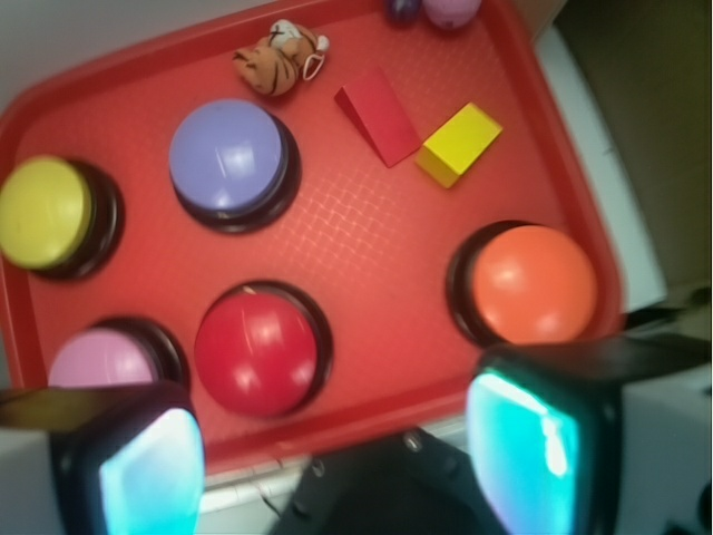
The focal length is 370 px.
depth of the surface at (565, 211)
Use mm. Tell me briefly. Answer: Looks like 242mm.
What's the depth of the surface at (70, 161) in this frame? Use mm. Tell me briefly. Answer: 245mm, roughly.
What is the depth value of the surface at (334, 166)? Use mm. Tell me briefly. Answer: Around 253mm.
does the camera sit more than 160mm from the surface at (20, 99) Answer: Yep
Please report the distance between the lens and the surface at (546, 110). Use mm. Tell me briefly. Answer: About 239mm.
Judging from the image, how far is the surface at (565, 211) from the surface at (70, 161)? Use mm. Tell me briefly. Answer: About 344mm apart.
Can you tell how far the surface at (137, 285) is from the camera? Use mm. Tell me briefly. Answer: Roughly 248mm from the viewpoint.
